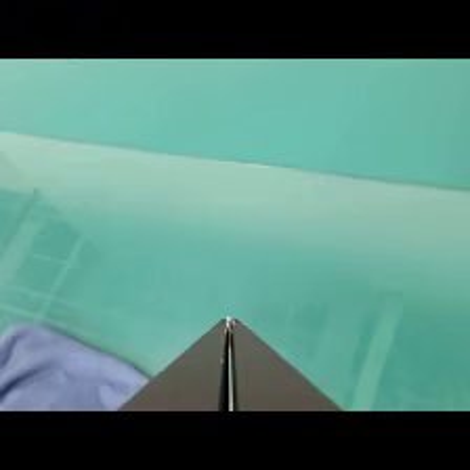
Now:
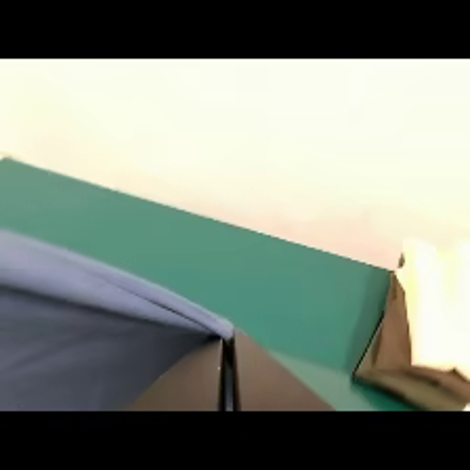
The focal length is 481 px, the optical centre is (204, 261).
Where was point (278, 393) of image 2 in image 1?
on the gripper
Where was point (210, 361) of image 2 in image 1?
on the gripper
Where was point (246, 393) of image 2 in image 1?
on the gripper
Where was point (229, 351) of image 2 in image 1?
on the gripper
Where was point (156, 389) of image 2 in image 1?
on the gripper
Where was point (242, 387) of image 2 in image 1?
on the gripper
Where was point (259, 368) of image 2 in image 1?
on the gripper
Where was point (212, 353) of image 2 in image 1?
on the gripper
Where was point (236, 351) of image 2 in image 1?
on the gripper
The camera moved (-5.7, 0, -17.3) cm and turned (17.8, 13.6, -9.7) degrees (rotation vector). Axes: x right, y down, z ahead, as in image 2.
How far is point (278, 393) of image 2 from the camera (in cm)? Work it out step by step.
In image 1: it moves with the camera, so can't triangulate
Estimated depth ~ 11.1 cm
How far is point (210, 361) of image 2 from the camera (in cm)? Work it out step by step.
In image 1: it moves with the camera, so can't triangulate
Estimated depth ~ 13.0 cm
